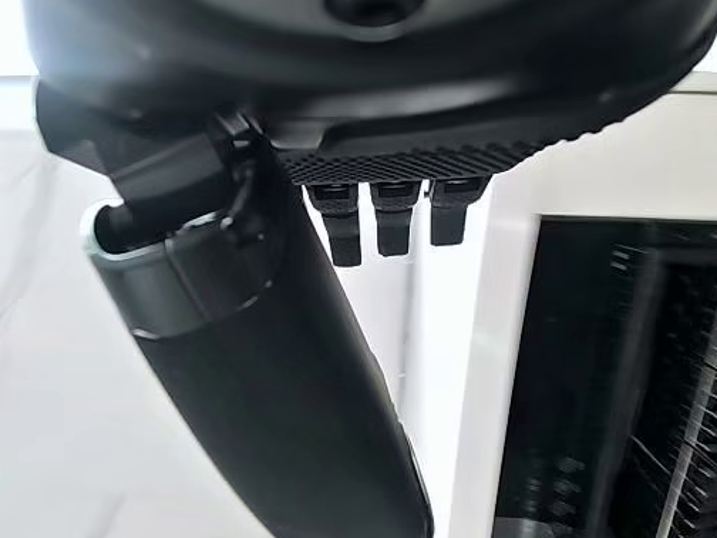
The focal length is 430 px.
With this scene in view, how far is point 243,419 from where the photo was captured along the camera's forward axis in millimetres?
76

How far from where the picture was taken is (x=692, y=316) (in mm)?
396

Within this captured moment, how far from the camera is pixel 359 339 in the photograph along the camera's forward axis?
8.7cm

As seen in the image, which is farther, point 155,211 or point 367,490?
point 367,490

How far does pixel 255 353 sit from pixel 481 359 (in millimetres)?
333

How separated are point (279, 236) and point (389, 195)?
0.07 meters

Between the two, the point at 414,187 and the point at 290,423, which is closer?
the point at 290,423

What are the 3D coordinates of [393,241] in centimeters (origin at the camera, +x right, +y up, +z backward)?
(1.4, 1.1, -17.4)

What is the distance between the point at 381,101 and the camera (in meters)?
0.06

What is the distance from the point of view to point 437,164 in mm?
80

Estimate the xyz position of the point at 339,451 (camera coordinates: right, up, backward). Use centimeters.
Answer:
(-0.4, -3.7, -8.6)

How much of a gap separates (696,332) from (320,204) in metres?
0.42

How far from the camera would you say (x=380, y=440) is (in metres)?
0.09

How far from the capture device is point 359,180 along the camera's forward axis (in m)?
0.10

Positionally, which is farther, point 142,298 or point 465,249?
point 465,249

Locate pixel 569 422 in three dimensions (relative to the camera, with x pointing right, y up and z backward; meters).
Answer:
(0.206, -0.150, -0.424)

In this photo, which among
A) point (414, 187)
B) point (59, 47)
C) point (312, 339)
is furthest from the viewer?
point (414, 187)

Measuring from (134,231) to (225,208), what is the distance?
0.048ft

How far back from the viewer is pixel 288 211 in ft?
0.24

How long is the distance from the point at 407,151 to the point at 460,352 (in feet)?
1.09

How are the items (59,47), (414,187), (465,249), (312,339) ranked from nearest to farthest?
1. (59,47)
2. (312,339)
3. (414,187)
4. (465,249)

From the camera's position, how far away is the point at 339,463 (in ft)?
0.28

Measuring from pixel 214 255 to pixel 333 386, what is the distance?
0.03m
